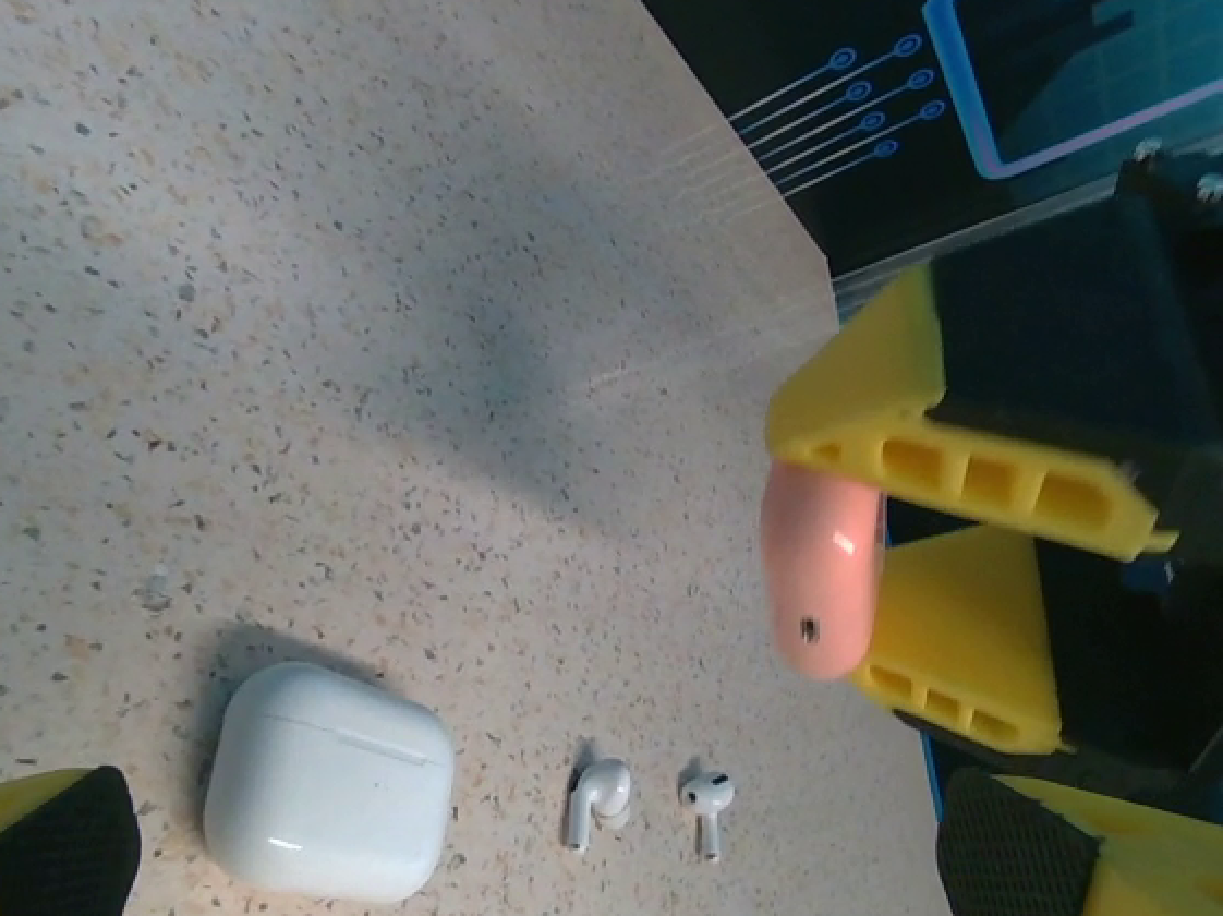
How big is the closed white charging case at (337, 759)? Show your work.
Actual size ≈ 4.3 cm
Opposite edges: (306, 894), (357, 679)
Apparent size = √((357 - 306)² + (894 - 679)²) = 221 px
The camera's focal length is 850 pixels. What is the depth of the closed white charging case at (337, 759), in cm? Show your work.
Depth = focal length × actual size / apparent size = 850 × 4.3 / 221 = 16.5 cm
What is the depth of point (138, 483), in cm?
17.4
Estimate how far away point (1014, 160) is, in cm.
68.2
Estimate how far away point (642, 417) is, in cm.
38.0
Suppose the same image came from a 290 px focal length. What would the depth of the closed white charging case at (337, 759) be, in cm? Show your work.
Depth = focal length × actual size / apparent size = 290 × 4.3 / 221 = 5.6 cm
